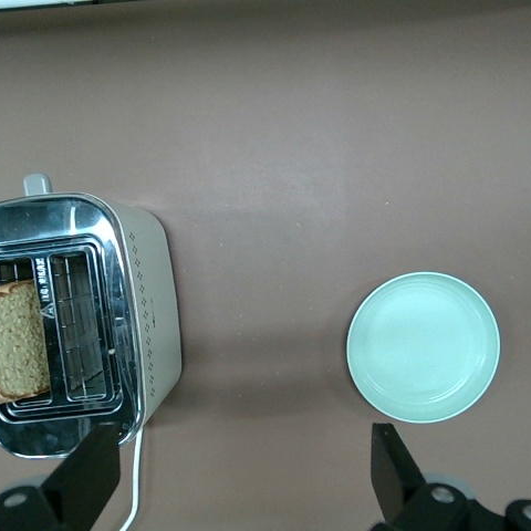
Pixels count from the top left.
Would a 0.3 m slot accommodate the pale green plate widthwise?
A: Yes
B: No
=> A
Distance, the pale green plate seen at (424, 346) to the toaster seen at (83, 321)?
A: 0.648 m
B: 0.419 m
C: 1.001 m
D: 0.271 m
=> B
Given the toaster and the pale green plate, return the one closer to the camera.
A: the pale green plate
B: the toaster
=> B
